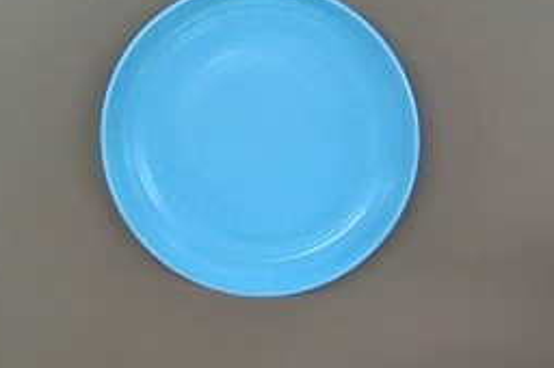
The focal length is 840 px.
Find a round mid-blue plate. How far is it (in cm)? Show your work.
Position in the image: (258, 109)
Endpoints: (102, 138), (418, 138)
Size in pixels = 418 − 102 = 316 px
Actual size ≈ 20.0 cm
Distance from the camera = focal length × actual size / size in pixels = 840 × 20.0 / 316 = 53.2 cm
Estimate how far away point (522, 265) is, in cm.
56.4
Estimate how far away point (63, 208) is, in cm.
55.8
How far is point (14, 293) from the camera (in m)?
0.571
